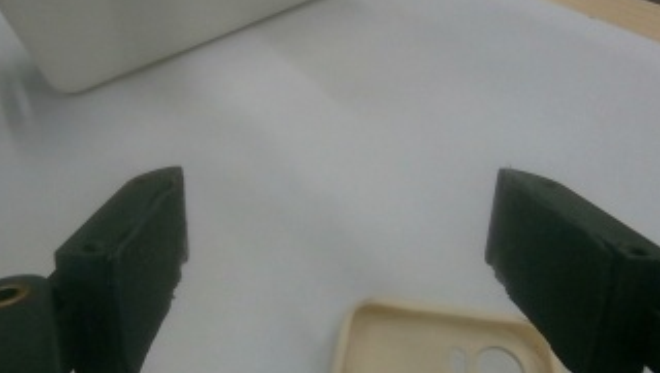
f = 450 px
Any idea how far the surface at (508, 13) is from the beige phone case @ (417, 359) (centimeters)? ~28.8 centimeters
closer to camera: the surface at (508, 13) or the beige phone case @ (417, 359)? the beige phone case @ (417, 359)
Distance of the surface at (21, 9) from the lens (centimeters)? ~25.3 centimeters
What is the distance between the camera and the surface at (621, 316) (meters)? ~0.071 meters
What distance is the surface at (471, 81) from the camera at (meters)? ~0.301 meters
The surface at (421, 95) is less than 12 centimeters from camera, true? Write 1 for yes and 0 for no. 0
